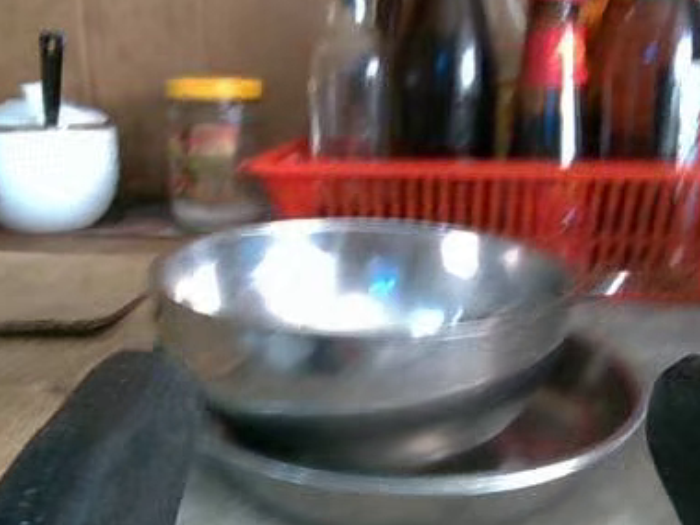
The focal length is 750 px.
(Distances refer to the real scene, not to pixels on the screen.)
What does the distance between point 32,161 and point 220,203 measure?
0.140 metres

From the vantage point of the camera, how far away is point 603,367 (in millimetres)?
267

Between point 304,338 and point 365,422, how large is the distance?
0.031 meters

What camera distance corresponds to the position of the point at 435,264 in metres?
0.306

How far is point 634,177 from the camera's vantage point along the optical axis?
1.301 ft

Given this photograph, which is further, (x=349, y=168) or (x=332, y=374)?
(x=349, y=168)

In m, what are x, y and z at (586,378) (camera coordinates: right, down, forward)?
(0.085, 0.042, 0.267)

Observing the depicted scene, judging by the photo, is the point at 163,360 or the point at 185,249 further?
the point at 185,249

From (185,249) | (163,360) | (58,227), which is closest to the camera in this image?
(163,360)

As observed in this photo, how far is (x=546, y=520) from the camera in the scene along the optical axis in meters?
0.226

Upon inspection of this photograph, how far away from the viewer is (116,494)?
6.9cm

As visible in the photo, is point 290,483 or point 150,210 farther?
point 150,210

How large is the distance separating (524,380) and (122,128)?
0.531 meters

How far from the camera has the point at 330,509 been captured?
21.1 cm

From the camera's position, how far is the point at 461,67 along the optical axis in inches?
17.81

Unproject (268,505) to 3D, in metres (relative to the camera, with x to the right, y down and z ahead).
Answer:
(-0.026, 0.077, 0.233)

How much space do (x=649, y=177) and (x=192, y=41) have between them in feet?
1.330

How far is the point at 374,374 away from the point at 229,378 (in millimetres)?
46

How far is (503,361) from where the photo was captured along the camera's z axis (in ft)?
0.721

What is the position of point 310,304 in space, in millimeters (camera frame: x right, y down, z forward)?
(-16, 17, 302)

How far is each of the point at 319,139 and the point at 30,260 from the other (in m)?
0.197

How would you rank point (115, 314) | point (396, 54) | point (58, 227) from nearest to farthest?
point (115, 314)
point (396, 54)
point (58, 227)

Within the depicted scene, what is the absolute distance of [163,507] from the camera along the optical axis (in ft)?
0.264
